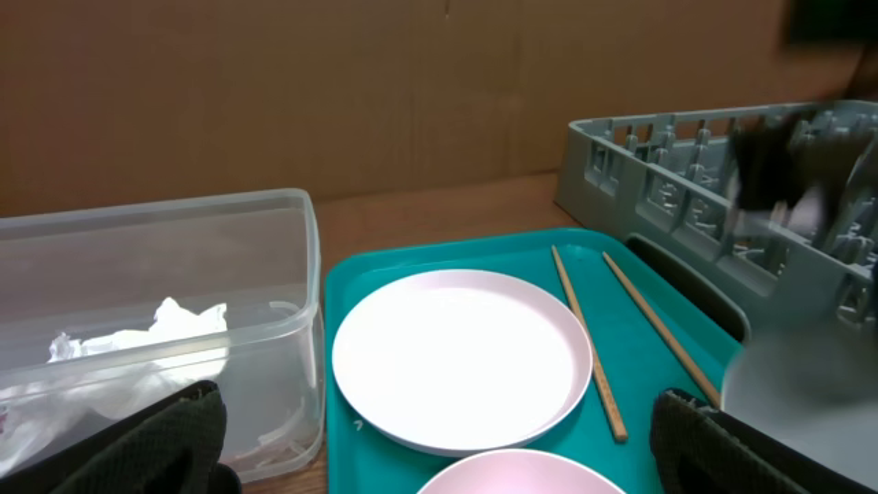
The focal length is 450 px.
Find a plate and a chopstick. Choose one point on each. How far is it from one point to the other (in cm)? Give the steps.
Plate: pixel (461, 349), depth ≈ 34.4 cm
Chopstick: pixel (620, 434), depth ≈ 27.5 cm
Offset in the image plane ≈ 10.3 cm
Depth offset = 34.4 − 27.5 = 6.9 cm
Distance = √(offset in the image plane² + depth offset²) = √(10.3² + 6.9²) = 12.4 cm
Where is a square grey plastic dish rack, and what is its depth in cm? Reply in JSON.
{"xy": [648, 169], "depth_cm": 42.5}
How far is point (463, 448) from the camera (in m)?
0.26
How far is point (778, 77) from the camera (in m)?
0.73
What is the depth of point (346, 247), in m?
0.50
